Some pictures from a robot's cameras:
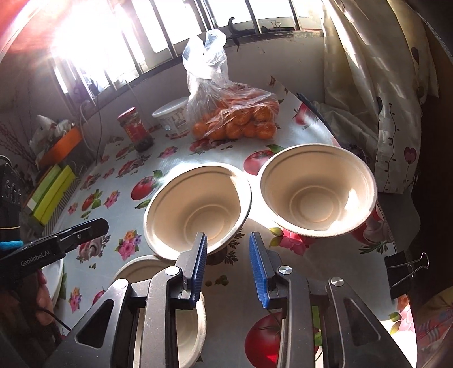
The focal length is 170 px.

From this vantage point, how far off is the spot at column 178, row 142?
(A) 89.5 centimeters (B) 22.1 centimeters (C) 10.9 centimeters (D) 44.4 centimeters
(D)
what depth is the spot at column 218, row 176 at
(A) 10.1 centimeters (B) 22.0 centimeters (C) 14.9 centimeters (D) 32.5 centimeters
(B)
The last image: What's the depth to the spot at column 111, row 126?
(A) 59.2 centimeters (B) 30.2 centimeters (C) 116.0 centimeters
(A)
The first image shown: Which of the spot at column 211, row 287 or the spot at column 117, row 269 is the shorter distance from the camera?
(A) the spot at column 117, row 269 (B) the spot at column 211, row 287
(B)
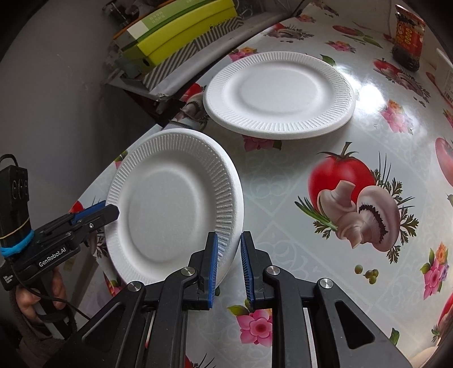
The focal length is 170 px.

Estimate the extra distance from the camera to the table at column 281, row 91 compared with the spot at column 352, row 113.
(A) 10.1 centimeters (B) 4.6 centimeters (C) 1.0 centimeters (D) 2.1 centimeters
(B)
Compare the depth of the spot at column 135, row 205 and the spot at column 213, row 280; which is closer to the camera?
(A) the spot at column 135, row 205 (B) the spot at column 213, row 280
(B)
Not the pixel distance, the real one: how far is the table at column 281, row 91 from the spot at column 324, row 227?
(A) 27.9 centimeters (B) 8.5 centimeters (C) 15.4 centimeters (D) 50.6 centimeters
(C)
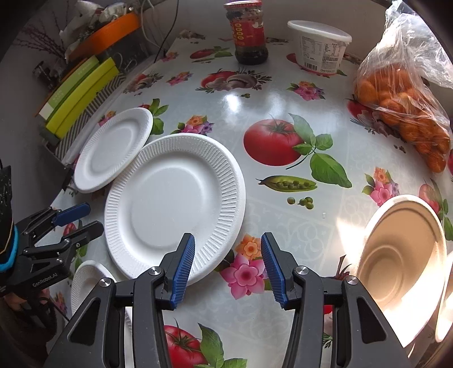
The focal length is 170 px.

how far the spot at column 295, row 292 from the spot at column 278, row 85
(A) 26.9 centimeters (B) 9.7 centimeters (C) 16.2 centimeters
(A)
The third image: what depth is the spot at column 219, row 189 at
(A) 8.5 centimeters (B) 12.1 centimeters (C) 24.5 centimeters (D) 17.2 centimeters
(D)
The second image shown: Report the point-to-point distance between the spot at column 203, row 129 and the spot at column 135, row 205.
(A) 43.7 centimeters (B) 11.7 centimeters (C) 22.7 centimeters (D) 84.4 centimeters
(B)
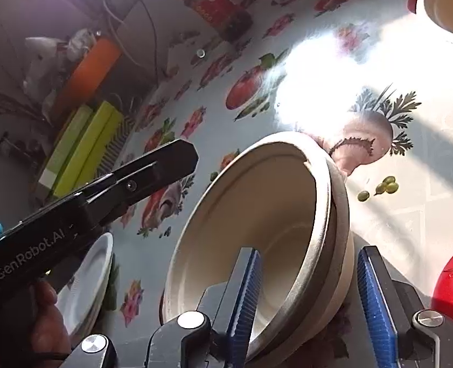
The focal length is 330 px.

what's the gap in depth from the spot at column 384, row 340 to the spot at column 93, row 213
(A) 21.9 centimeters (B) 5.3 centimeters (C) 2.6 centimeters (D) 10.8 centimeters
(B)
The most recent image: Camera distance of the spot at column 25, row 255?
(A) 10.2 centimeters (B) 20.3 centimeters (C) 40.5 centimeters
(A)
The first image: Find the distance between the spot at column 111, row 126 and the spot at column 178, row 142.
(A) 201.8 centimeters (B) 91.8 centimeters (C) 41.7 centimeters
(C)
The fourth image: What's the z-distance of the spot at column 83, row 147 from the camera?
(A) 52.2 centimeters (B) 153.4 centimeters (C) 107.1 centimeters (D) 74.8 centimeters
(D)
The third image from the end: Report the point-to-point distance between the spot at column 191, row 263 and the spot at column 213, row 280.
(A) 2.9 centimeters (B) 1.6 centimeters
(B)
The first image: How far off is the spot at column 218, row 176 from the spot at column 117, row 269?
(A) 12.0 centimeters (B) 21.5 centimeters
(B)
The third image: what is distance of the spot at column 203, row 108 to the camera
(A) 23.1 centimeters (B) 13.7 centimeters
(A)
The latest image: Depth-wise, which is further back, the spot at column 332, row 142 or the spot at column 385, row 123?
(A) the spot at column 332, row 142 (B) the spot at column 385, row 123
(A)
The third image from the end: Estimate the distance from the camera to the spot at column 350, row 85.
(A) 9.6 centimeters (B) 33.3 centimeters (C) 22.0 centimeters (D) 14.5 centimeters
(D)
